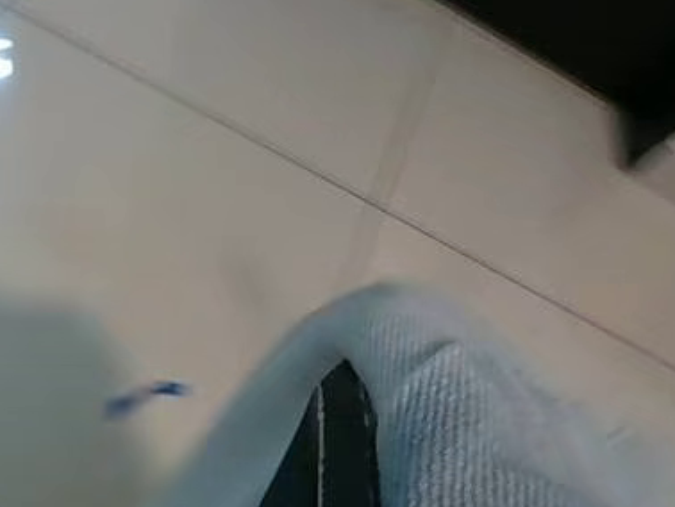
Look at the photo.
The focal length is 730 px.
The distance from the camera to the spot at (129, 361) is 0.85 metres.
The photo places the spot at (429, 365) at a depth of 0.09 metres.
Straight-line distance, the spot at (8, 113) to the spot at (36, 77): 0.07 metres.
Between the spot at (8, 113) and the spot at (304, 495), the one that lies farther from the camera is the spot at (8, 113).
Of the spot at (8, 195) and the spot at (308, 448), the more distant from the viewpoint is the spot at (8, 195).
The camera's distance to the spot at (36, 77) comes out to 0.99 metres.
